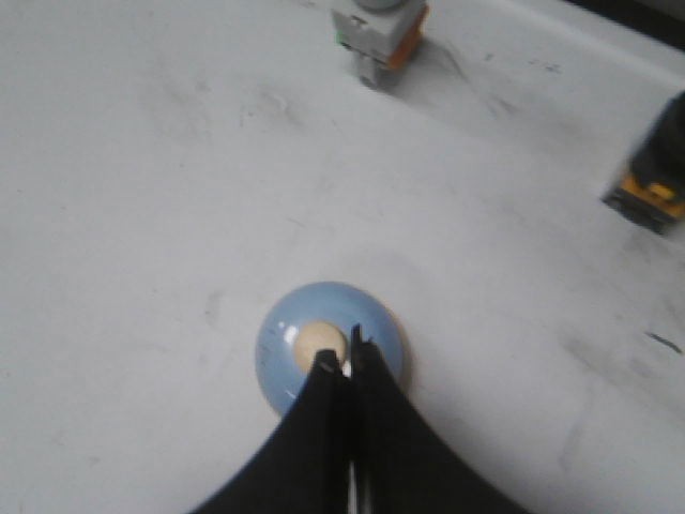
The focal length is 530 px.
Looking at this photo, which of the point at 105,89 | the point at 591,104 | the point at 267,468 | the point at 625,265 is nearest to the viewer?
the point at 267,468

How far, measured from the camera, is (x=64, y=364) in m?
0.235

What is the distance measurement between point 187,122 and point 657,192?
0.701ft

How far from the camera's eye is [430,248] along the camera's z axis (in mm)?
238

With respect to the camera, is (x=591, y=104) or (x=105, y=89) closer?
(x=591, y=104)

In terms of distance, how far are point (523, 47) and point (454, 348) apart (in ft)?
0.506

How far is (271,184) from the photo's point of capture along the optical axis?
0.833 ft

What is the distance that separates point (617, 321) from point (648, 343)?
14mm

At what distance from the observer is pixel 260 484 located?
66 millimetres

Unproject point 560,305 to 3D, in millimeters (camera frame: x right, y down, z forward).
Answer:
(94, 26, 226)

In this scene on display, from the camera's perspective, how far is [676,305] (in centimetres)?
22.3

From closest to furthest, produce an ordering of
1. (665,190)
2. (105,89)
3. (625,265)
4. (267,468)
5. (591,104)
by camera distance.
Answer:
(267,468) → (665,190) → (625,265) → (591,104) → (105,89)

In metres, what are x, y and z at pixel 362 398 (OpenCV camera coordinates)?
(0.004, 0.026, 0.089)

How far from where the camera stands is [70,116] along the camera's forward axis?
274 millimetres

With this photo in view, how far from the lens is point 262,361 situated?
0.659 ft

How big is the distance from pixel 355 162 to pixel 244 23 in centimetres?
10.2

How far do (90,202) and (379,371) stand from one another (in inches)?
8.26

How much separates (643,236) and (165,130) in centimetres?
23.0

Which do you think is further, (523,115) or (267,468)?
(523,115)

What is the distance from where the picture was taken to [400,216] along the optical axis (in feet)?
0.800

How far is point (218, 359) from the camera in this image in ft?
0.758

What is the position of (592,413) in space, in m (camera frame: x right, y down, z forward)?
(0.101, 0.068, 0.212)

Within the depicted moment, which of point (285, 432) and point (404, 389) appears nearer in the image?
point (285, 432)
